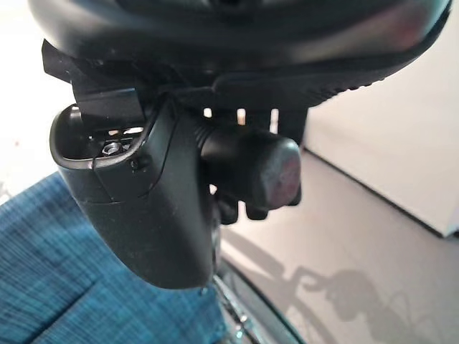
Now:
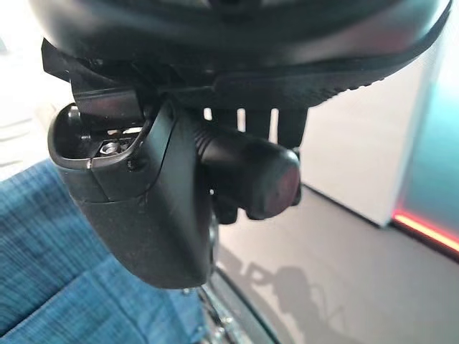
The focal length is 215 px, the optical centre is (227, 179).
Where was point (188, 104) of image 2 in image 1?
on the gripper
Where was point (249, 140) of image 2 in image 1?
on the gripper
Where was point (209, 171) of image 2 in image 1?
on the gripper
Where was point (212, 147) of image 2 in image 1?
moved
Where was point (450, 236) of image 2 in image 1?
out of view
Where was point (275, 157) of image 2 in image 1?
on the gripper
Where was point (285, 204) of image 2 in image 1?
on the gripper
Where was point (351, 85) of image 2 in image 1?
on the gripper
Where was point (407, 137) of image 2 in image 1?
out of view
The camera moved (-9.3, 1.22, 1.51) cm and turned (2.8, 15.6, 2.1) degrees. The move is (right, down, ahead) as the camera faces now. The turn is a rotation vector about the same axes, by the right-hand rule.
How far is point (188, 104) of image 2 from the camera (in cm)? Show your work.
Same point in image 1: it moves with the camera, so can't triangulate
Estimated depth: about 6.8 cm
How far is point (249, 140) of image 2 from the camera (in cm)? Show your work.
Same point in image 1: it moves with the camera, so can't triangulate
Estimated depth: about 8.4 cm
